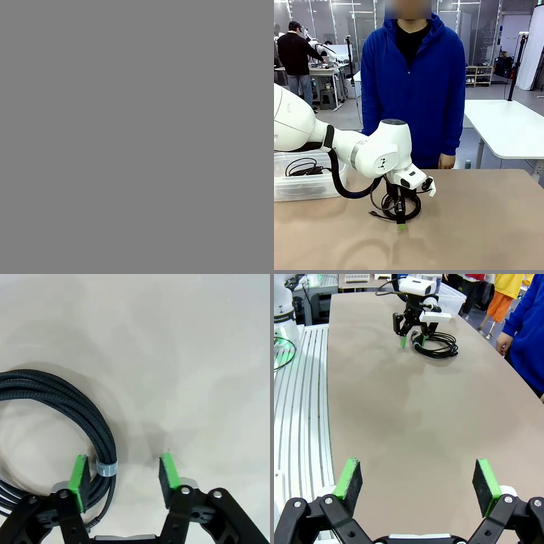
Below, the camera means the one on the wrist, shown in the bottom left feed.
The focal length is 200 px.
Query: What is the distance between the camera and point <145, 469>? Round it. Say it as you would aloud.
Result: Six inches
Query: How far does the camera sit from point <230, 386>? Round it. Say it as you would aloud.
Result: Six inches
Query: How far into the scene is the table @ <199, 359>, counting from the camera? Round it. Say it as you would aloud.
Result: Five inches
